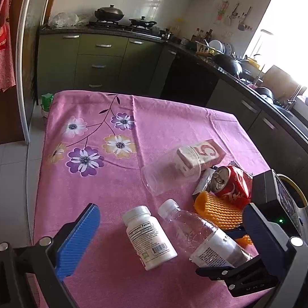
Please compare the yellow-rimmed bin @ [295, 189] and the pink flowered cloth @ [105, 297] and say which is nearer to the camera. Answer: The pink flowered cloth
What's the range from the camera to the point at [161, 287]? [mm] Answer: ~184 mm
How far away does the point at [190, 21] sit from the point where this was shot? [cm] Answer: ~173.5 cm
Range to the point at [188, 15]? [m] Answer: ~1.743 m
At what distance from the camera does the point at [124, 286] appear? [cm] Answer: ~17.4 cm
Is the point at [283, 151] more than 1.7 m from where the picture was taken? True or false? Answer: False
